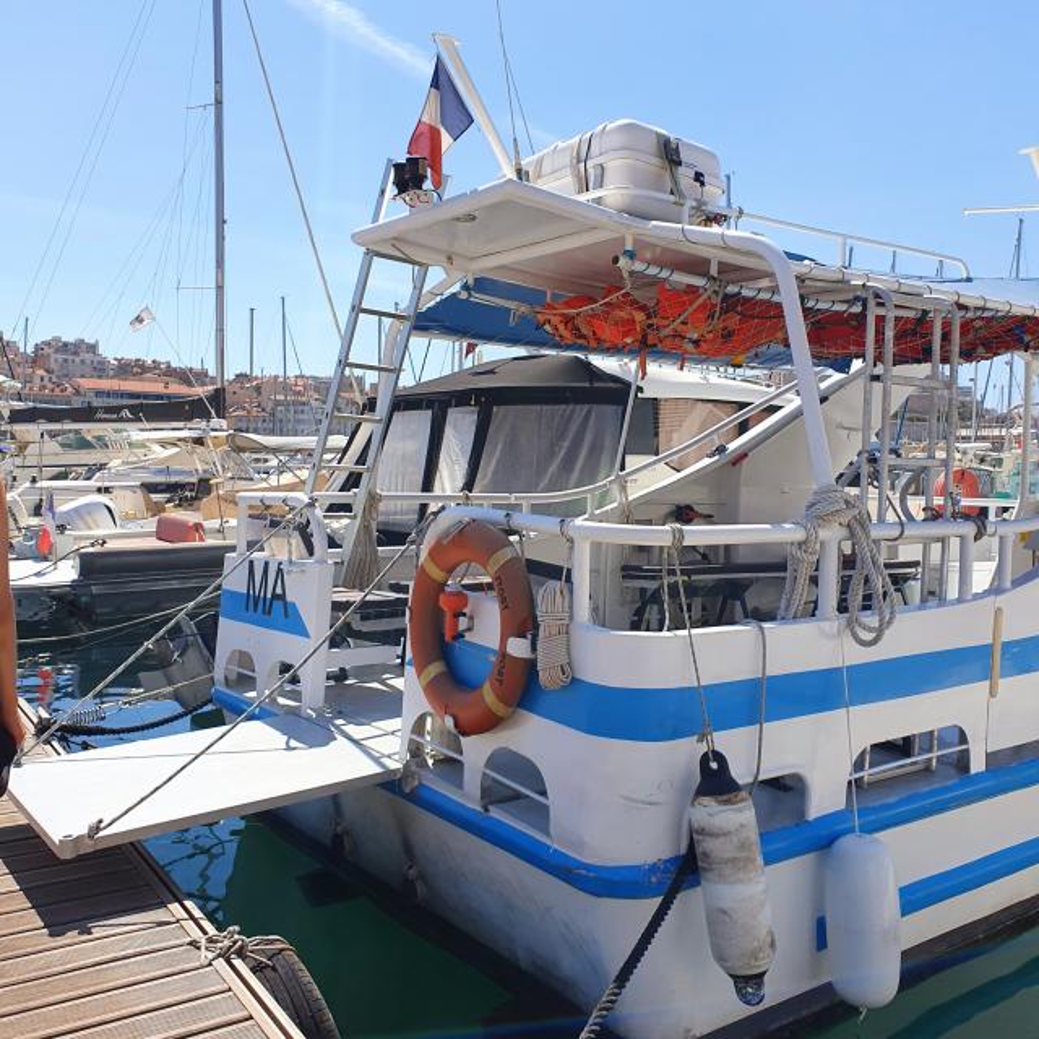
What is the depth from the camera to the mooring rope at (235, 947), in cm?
379.1
